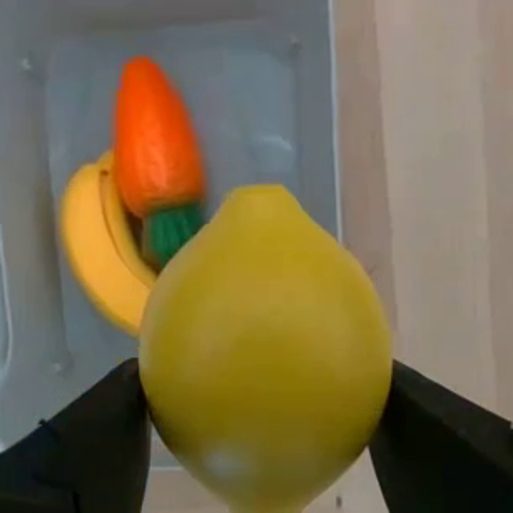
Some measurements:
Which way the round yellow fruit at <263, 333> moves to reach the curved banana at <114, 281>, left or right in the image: left.
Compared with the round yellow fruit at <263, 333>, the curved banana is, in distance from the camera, farther.
